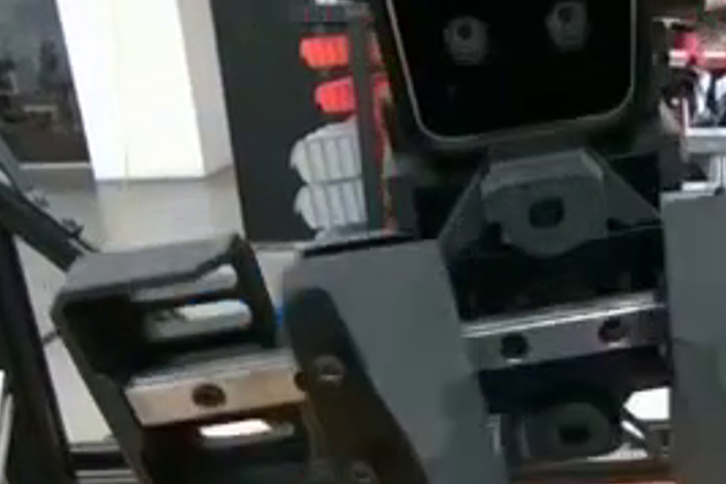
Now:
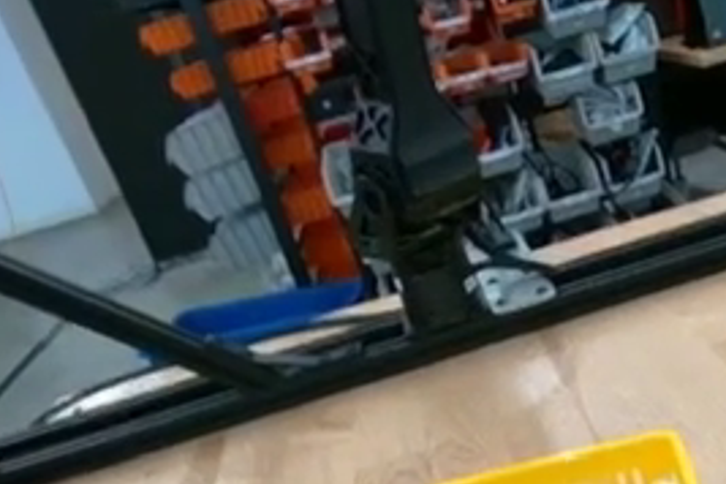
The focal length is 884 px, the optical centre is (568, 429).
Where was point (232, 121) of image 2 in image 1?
[360, 142]
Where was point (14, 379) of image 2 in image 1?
hidden
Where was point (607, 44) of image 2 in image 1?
out of view
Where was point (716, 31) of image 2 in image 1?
out of view
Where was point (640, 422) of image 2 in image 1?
out of view
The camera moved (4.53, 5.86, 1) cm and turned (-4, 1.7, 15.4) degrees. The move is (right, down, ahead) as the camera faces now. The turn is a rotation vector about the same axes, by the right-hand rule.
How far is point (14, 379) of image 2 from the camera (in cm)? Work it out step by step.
Match in image 1: hidden, so can't triangulate
Depth by eye ≈ 340.6 cm
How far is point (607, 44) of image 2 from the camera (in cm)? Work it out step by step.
Match in image 1: out of view, so can't triangulate
Depth by eye ≈ 211.9 cm
